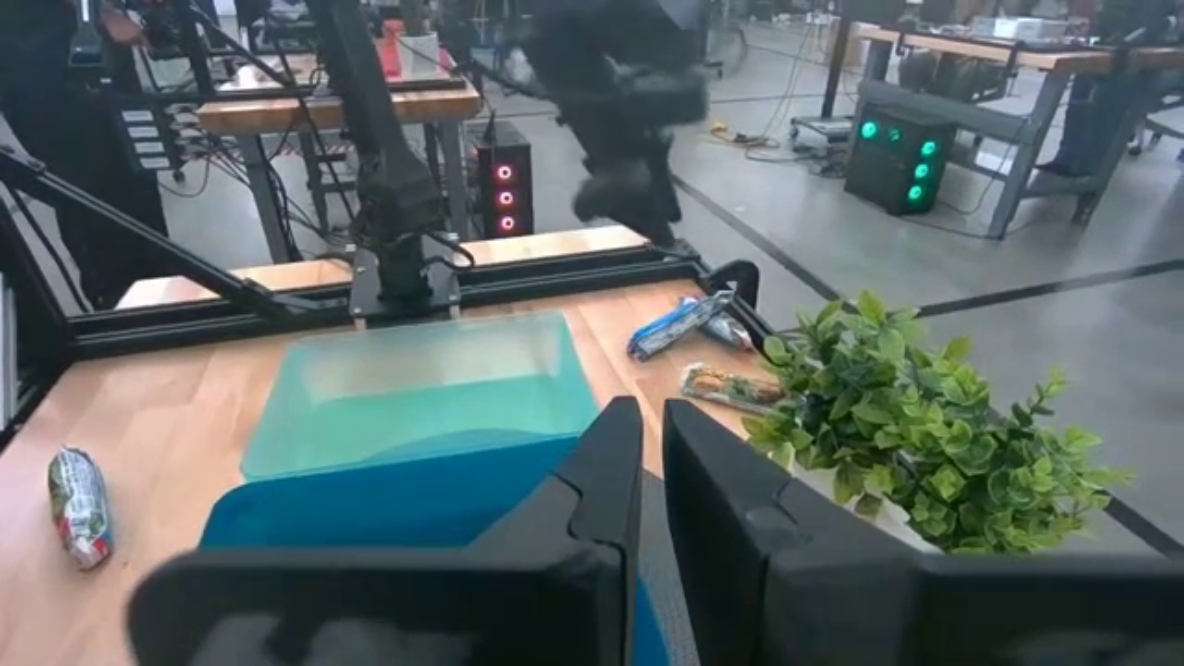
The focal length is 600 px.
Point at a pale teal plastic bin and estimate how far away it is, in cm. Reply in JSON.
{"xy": [450, 387], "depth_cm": 59.7}
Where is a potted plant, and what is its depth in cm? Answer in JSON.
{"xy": [885, 417], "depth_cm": 38.0}
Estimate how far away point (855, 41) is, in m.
4.253
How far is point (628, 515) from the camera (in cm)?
6.6
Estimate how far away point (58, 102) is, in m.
1.591
